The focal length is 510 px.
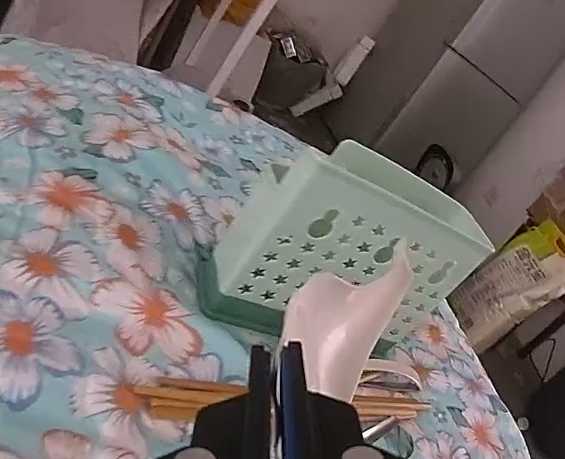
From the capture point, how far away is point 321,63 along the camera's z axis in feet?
7.723

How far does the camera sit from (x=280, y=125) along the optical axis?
7.537ft

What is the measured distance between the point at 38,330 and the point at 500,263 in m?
1.706

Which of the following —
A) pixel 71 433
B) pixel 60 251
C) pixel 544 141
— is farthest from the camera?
pixel 544 141

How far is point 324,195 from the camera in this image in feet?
1.017

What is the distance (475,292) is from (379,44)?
139.3cm

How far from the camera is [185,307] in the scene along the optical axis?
332mm

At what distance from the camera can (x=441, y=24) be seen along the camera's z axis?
2104mm

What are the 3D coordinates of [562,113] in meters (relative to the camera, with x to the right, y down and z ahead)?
(1.343, -0.560, 2.132)

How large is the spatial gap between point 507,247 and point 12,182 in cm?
172.9

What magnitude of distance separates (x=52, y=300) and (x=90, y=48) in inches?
60.46

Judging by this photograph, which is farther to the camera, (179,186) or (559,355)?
(559,355)

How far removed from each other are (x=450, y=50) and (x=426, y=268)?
6.378ft

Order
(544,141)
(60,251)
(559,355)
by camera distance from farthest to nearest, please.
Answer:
(544,141) → (559,355) → (60,251)

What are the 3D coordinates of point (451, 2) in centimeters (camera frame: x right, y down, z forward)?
(77.7, -104.3, 208.6)

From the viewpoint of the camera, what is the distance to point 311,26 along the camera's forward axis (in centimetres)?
240.7

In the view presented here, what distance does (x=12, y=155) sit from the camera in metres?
0.341

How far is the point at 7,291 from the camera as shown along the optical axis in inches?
9.68

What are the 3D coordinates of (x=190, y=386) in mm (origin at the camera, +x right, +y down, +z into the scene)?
(-53, 91, 282)

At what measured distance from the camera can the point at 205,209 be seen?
430 millimetres

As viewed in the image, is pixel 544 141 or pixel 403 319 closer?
pixel 403 319

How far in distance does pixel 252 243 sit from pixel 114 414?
0.141 meters

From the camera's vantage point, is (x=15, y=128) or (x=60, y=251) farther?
(x=15, y=128)
